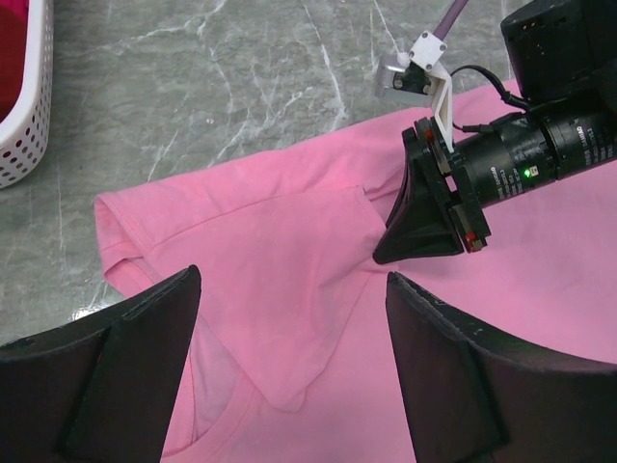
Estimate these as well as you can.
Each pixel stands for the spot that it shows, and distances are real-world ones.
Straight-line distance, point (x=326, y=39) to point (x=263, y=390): 0.395 m.
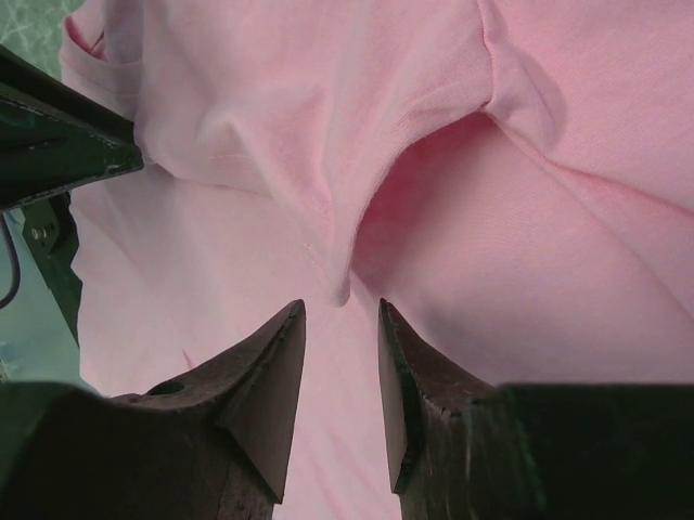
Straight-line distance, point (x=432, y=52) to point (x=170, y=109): 0.158 m.
